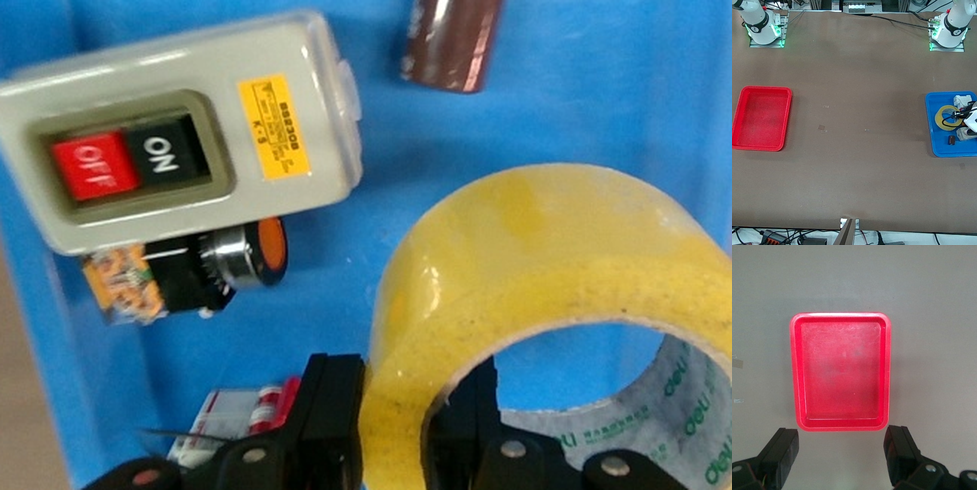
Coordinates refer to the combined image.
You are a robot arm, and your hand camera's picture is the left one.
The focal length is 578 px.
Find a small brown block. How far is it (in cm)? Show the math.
Pixel: (456, 22)
Opposite edges: (412, 12), (494, 33)
Span in pixels = sqrt((494 - 412)^2 + (33 - 12)^2) = 85 px
Physical span: about 2.8 cm
Depth = focal length * physical span / span in pixels = 578 * 2.8 / 85 = 19.0 cm
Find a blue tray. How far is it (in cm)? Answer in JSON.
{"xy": [670, 13], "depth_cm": 20.9}
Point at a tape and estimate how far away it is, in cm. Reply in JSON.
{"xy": [579, 311], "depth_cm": 11.1}
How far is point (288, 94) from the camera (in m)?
0.17
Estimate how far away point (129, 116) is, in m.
0.16
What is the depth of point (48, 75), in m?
0.16
